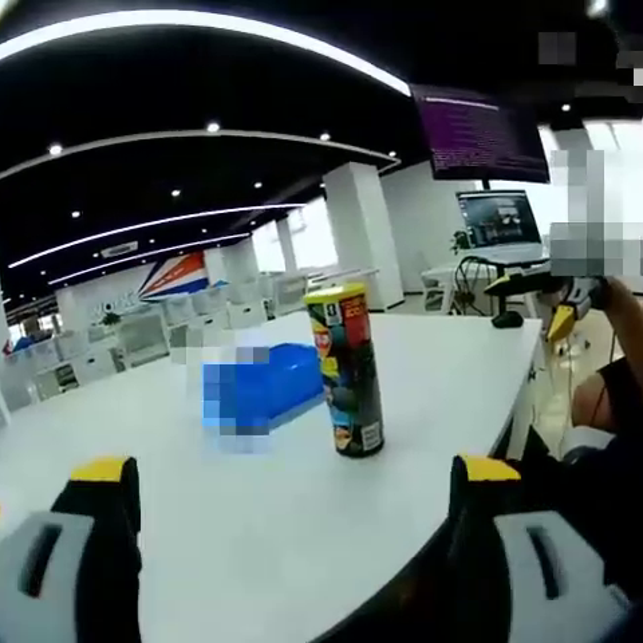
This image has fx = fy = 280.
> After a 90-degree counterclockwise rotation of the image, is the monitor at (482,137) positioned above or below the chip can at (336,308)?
Above.
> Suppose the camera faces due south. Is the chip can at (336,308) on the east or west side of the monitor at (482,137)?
East.
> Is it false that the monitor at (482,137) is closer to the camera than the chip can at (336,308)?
Yes.
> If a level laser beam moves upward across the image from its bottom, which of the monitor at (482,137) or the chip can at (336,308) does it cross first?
The chip can.
